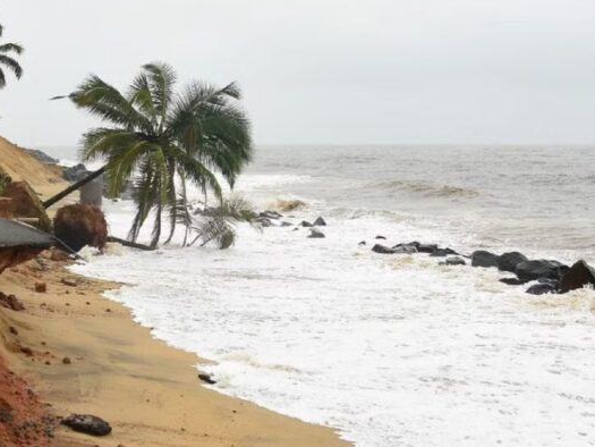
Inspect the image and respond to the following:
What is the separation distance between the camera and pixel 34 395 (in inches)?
313

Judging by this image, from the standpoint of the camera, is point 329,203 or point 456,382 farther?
point 329,203

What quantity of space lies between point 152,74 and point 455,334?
1361 centimetres

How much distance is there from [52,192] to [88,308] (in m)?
35.4

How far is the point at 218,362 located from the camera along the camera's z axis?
33.7 feet

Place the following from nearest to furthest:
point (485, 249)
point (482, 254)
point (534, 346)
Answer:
point (534, 346), point (482, 254), point (485, 249)

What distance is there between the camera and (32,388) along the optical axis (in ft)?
27.0

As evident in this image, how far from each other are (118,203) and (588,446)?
34.9m

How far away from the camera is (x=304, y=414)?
825 centimetres

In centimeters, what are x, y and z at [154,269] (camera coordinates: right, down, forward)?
(-301, 97, 1918)

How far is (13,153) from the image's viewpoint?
53.1 metres

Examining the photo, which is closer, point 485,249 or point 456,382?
point 456,382

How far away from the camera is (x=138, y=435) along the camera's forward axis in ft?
24.3

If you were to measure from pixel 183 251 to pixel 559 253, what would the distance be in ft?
32.3

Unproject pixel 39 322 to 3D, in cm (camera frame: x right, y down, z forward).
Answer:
(-322, 123, 1128)

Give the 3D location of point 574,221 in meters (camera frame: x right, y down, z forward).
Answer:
(9.54, -0.05, 31.65)

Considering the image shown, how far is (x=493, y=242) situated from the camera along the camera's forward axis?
27.2 meters

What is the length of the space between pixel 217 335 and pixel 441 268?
368 inches

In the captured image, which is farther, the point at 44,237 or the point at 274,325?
the point at 274,325

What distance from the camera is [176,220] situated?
23824 millimetres

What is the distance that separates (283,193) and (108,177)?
1176 inches

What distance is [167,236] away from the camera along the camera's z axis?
86.5ft

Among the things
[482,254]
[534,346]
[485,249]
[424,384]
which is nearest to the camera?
[424,384]
